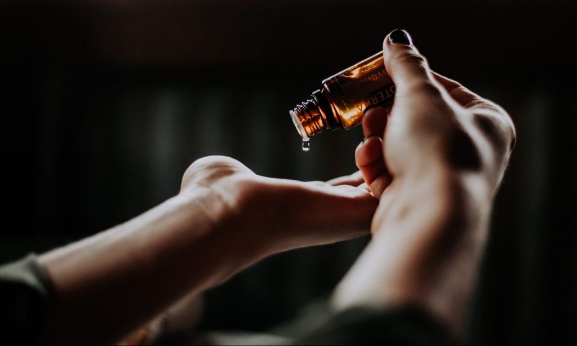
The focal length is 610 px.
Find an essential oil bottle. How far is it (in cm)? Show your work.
Pixel: (344, 98)
Endpoints: (297, 129), (385, 72)
Apparent span = √((385 − 297)² + (129 − 72)²) = 105 px
Real span ≈ 5.5 cm
Distance = focal length × real span / apparent span = 610 × 5.5 / 105 = 32.0 cm
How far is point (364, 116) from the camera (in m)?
0.318
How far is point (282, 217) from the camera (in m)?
0.314
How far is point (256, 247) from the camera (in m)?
0.302
